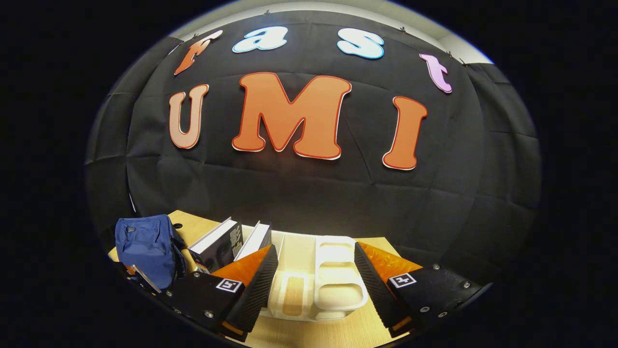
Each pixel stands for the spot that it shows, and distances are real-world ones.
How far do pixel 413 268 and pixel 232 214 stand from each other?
663 mm

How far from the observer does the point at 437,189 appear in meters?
0.510

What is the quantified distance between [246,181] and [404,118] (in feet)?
2.007

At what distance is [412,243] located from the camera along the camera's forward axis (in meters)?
0.635

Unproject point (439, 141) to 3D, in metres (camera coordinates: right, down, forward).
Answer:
(0.507, -0.163, 0.437)

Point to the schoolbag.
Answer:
(145, 246)

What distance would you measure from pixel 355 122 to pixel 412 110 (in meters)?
0.225

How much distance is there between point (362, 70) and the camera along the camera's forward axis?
37.0cm

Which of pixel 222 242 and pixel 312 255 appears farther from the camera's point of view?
pixel 312 255

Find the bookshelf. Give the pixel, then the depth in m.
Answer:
(318, 285), 0.222 m

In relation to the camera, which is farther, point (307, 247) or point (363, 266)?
point (307, 247)

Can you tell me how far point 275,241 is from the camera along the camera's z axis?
0.363 metres

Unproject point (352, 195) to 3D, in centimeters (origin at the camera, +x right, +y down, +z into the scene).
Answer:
(14.9, 7.2, 54.3)

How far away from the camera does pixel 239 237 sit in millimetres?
319

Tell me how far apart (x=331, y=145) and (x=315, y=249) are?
0.338 m

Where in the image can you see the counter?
(309, 333)

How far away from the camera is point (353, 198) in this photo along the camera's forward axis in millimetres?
548

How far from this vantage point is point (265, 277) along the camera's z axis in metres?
0.095

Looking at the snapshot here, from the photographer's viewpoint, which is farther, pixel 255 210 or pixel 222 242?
pixel 255 210

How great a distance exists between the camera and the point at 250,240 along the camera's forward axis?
0.246 meters
